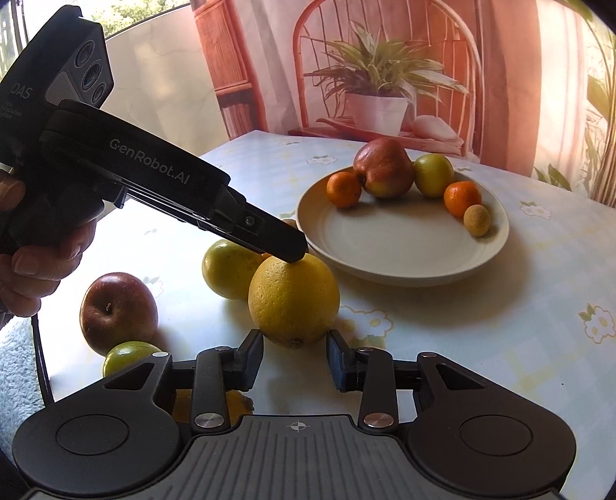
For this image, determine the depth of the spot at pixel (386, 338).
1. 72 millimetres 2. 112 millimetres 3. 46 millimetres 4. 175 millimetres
4. 175 millimetres
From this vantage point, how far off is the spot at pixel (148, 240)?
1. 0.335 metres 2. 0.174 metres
1. 0.335 metres
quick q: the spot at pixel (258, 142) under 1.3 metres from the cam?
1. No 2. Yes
2. Yes
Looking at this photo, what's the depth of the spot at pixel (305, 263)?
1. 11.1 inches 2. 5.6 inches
2. 5.6 inches
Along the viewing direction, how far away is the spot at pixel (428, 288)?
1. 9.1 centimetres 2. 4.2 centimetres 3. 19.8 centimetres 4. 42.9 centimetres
3. 19.8 centimetres
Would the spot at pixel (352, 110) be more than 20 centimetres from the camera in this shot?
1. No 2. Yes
2. Yes
